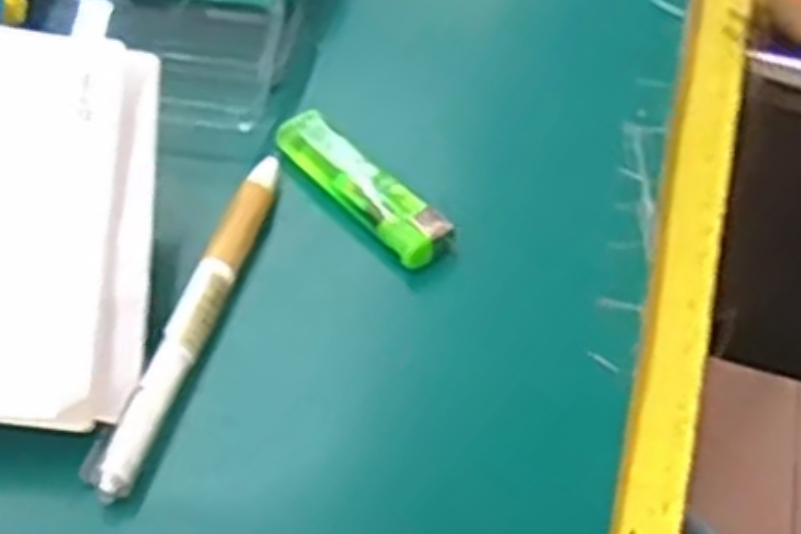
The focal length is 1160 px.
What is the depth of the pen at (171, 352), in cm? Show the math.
Edge pixels: (280, 165), (98, 499)
Actual size across the view ≈ 11.7 cm
Apparent size = √((280 - 98)² + (499 - 165)²) = 380 px
Distance = focal length × actual size / apparent size = 1160 × 11.7 / 380 = 35.7 cm
